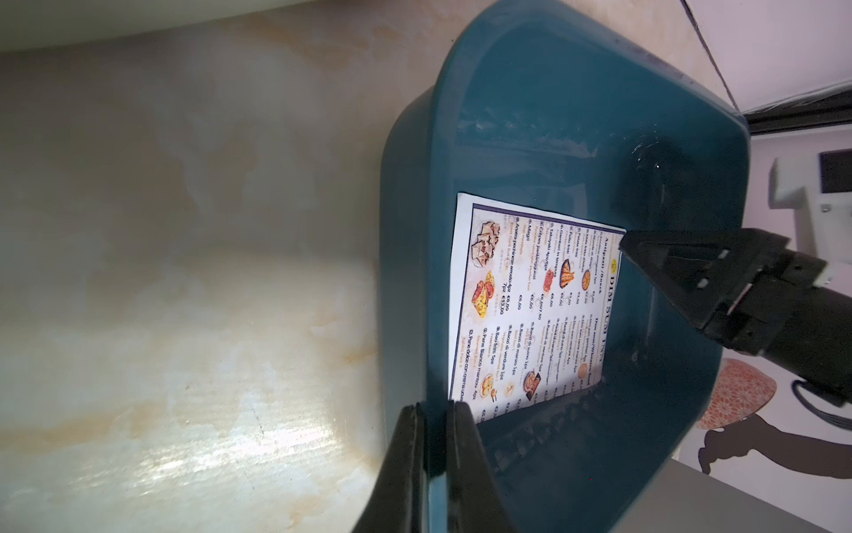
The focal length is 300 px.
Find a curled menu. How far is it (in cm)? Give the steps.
Location: (534, 263)
Edge pixels: (514, 409), (541, 210)
Size in pixels = √((541 - 514)² + (409 - 210)²) = 201 px
Actual size ≈ 13.3 cm
Depth = focal length × actual size / size in pixels = 300 × 13.3 / 201 = 19.9 cm
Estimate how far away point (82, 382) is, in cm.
9.4
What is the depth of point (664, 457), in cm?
21.7
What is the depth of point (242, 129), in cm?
10.8
